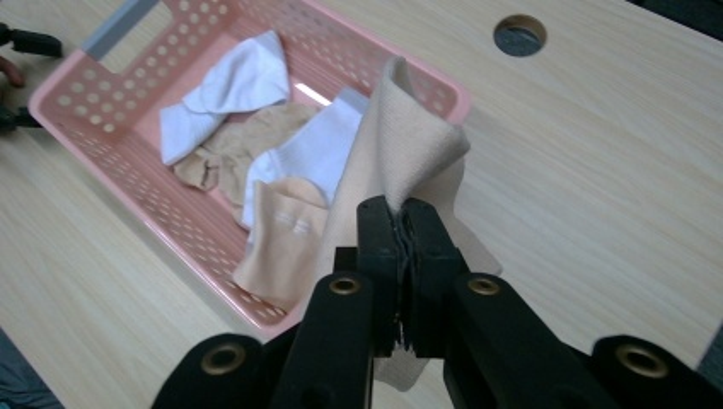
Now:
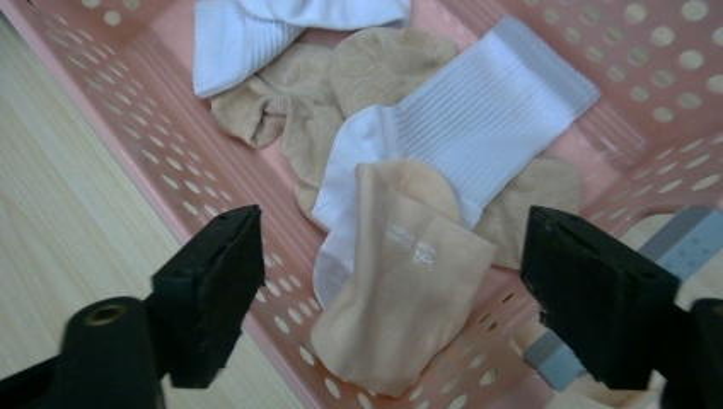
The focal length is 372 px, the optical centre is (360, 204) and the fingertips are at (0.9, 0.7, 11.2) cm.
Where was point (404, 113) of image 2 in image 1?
[284, 150]
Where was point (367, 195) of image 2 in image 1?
[258, 197]
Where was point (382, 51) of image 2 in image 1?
[273, 119]
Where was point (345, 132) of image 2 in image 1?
[254, 169]
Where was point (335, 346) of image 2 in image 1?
[245, 275]
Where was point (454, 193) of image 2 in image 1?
[320, 191]
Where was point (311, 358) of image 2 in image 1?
[233, 285]
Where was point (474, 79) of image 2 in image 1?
[328, 125]
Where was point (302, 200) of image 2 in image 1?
[235, 215]
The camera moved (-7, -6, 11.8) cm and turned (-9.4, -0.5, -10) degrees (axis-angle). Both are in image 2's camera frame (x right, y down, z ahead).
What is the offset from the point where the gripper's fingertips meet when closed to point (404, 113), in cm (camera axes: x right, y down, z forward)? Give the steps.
Match in image 1: (284, 150)
Lens distortion: small
With the camera's turn undone = (284, 150) rotated by (9.4, 0.5, 10) degrees = (301, 73)
Shift in x = 301 − 404 = -103 px
Pixels from centre = 301 − 360 = -59 px
Depth = (focal length × move right − pixels from centre × move ahead) ÷ shift = (372 × (-7) − (-59) × 11.8) ÷ (-103) = (-2604 − (-696.2)) ÷ (-103) = -1907.8 ÷ (-103) = 18.5 cm
Right of the camera = (x − centre x) × depth ÷ focal length = (404 − 360) × 18.5 ÷ 372 = 2.2 cm
Down from the camera = (y − centre y) × depth ÷ focal length = (113 − 204) × 18.5 ÷ 372 = -4.5 cm
From the fingertips = (right, down, depth) − fingertips = (2.2, -4.5, 18.5) − (0.9, 0.7, 11.2) = (1.3, -5.2, 7.3) cm
Would closing now pinch that exact spot? no
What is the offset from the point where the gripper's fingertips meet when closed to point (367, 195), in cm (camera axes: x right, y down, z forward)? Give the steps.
Match in image 1: (258, 197)
Lens distortion: small
With the camera's turn undone = (258, 197) rotated by (9.4, 0.5, 10) degrees = (268, 118)
Shift in x = 268 − 367 = -99 px
Pixels from centre = 268 − 360 = -92 px
Depth = (focal length × move right − pixels from centre × move ahead) ÷ shift = (372 × (-7) − (-92) × 11.8) ÷ (-99) = (-2604 − (-1085.6)) ÷ (-99) = -1518.4 ÷ (-99) = 15.3 cm
Right of the camera = (x − centre x) × depth ÷ focal length = (367 − 360) × 15.3 ÷ 372 = 0.3 cm
Down from the camera = (y − centre y) × depth ÷ focal length = (195 − 204) × 15.3 ÷ 372 = -0.4 cm
From the fingertips = (right, down, depth) − fingertips = (0.3, -0.4, 15.3) − (0.9, 0.7, 11.2) = (-0.6, -1.1, 4.1) cm
Would closing now pinch that exact spot? no
